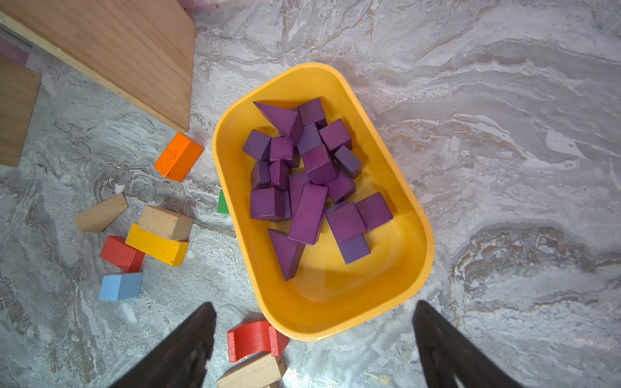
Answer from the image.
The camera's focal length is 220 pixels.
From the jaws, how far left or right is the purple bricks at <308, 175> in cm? Left 0.5 centimeters
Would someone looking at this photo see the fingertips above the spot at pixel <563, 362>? Yes
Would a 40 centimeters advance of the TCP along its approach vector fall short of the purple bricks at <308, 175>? No
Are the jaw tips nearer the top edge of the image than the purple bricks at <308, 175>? No
